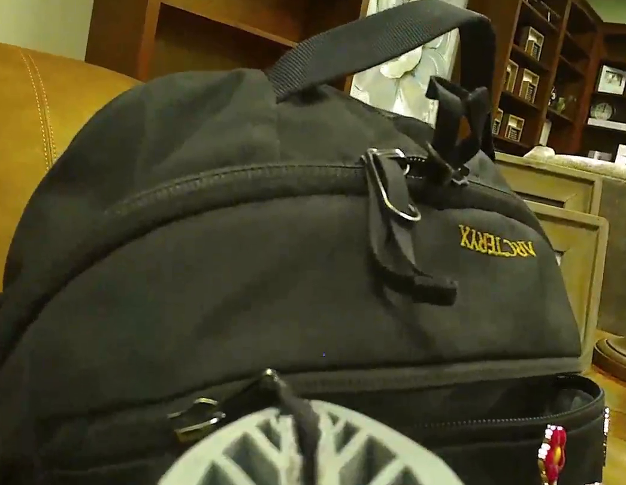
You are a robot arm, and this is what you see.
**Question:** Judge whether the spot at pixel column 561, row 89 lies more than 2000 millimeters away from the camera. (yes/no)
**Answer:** yes

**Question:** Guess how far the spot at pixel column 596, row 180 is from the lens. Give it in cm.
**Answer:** 112.1

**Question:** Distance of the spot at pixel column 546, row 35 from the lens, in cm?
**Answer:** 352.1

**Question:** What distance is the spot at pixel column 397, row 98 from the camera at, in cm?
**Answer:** 290.1

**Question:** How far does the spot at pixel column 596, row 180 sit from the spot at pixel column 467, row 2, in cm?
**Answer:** 238.8

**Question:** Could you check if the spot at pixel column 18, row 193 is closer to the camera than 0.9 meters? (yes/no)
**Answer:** yes

